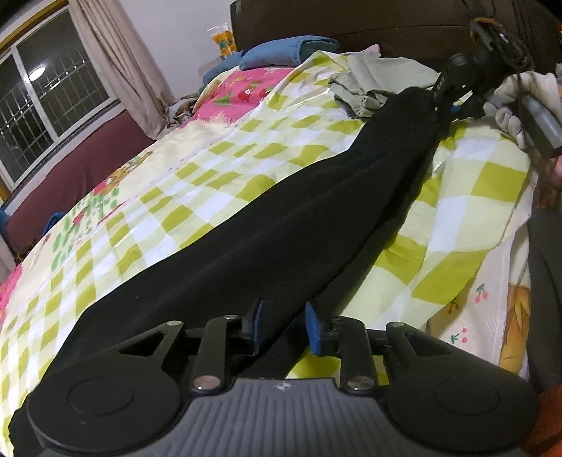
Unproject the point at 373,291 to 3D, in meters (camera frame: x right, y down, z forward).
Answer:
(0.073, 0.040, 0.197)

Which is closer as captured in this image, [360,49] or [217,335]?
[217,335]

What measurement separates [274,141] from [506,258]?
0.48 m

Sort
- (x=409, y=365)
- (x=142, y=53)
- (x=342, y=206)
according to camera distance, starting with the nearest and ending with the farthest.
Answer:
(x=409, y=365) < (x=342, y=206) < (x=142, y=53)

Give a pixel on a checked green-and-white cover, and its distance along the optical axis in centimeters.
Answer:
(183, 183), 54.2 centimeters

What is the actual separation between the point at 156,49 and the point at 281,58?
1774mm

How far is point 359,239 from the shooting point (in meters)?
0.21

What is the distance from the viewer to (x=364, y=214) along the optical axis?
21.9 cm

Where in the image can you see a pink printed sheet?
(253, 88)

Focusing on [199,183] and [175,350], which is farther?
[199,183]

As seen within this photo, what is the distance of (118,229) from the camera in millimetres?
484

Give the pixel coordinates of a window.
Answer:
(46, 105)

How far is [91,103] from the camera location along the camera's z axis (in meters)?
1.59

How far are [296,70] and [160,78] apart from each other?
5.795 ft

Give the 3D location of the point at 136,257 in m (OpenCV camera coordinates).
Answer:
(-0.232, 0.024, 0.371)

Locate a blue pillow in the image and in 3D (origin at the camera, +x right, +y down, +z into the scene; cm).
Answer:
[288,50], at (1.9, -60.5, 66.7)

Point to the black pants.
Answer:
[281,218]

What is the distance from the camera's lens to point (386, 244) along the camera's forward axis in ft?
0.75

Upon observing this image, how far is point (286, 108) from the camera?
0.64m

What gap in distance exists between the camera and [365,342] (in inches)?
3.16

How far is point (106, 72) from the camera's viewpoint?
4.553 feet

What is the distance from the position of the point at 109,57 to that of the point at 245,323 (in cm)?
237.5

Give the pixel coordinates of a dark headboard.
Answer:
(351,21)
